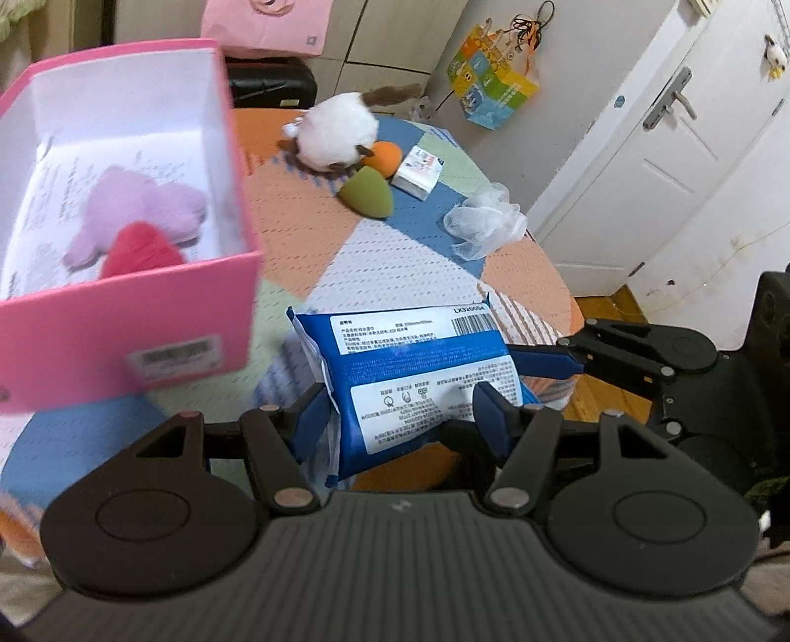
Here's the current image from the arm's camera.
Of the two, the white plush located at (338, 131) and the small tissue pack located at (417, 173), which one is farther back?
the small tissue pack

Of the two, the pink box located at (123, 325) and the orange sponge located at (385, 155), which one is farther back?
the orange sponge

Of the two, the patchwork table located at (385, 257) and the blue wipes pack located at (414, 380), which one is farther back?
the patchwork table

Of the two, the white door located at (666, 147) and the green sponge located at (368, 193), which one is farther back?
the white door

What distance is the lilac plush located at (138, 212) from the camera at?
20.4cm

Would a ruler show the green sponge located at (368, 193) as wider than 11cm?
no

